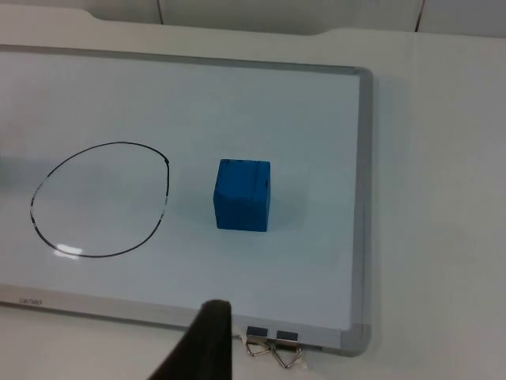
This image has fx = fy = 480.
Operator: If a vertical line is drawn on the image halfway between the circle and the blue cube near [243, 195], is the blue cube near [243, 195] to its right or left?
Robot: right
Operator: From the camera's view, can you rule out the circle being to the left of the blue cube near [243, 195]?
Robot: no
